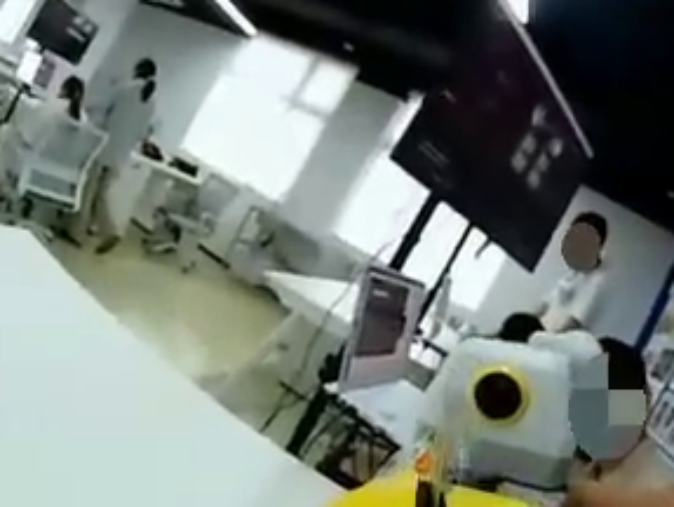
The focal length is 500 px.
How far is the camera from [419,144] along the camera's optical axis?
0.76 meters

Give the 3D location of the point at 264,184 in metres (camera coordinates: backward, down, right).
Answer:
(-5.251, -0.729, -0.787)

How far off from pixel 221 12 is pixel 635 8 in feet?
15.71

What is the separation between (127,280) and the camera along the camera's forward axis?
3487 millimetres

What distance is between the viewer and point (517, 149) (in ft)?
2.99

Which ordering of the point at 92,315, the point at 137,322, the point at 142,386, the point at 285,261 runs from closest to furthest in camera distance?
the point at 142,386 → the point at 92,315 → the point at 137,322 → the point at 285,261

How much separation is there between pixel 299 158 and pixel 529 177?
441.2 centimetres

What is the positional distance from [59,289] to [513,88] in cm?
96.2

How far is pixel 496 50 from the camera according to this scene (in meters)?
0.77

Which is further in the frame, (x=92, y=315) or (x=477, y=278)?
(x=477, y=278)

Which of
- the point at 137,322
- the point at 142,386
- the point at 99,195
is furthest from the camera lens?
the point at 99,195

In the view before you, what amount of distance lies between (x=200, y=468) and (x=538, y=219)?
0.87 metres

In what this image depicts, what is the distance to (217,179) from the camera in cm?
497.2

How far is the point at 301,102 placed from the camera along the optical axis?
533.2cm

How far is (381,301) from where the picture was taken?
960mm

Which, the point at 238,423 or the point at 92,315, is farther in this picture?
the point at 92,315

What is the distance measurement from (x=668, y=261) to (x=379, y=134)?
3212 mm

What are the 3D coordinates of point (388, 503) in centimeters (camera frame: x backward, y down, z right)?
(-9.5, 5.3, 0.9)

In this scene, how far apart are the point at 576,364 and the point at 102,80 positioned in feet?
22.73

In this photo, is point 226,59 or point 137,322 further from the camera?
point 226,59

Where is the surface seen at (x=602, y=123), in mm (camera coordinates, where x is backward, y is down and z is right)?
(-3385, -1033, 2033)

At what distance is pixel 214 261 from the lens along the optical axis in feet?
17.26

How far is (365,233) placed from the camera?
4.97 m
